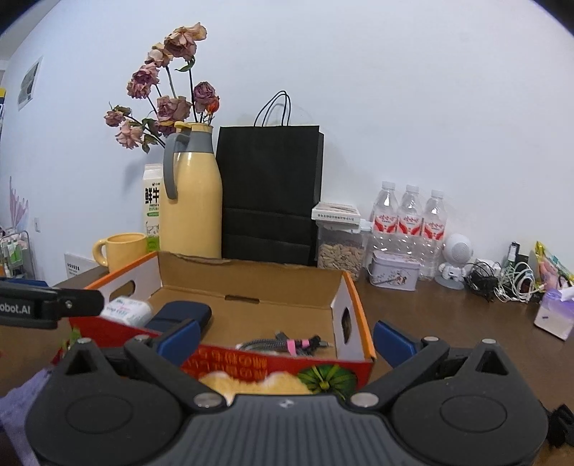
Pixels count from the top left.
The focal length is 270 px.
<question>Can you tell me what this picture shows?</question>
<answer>A black gripper reaches towards an open red box with a brown interior on a dark table, with flowers, a yellow mug, clear bottles and cables around it against a pale wall.</answer>
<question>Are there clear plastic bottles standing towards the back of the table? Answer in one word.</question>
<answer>Yes</answer>
<question>The spot at pixel (233, 132) is how far from the table near (448, 322)?</question>
<answer>Somewhere around 61.6 cm.</answer>
<question>Let me know the depth of the table near (448, 322).</question>
<answer>Depth: 40.3 cm.</answer>
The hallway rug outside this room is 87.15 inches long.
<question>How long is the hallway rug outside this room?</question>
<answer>The hallway rug is 87.15 inches long.</answer>
<question>For this image, determine the depth of the spot at pixel (88, 244).</question>
<answer>About 94.2 cm.</answer>
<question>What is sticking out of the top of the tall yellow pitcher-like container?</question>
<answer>dried-looking pinkish flowers</answer>
<question>Please report the distance between the lens and the spot at pixel (447, 109).</question>
<answer>Around 52.1 cm.</answer>
